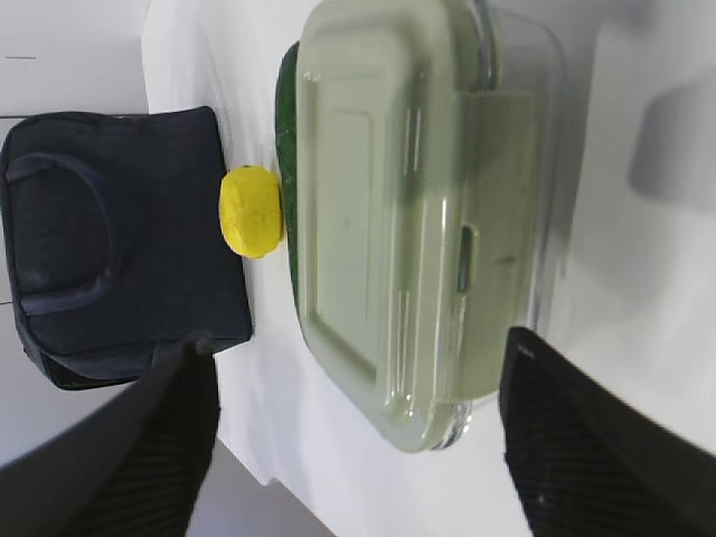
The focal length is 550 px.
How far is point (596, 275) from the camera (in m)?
0.167
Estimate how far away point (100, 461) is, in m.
0.071
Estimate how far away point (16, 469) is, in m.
0.069
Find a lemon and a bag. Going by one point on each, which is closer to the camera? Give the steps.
Lemon: pixel (250, 201), depth ~ 38.3 cm
Bag: pixel (123, 265), depth ~ 44.3 cm
Comparison: 38.3 < 44.3
Closer to the camera: lemon
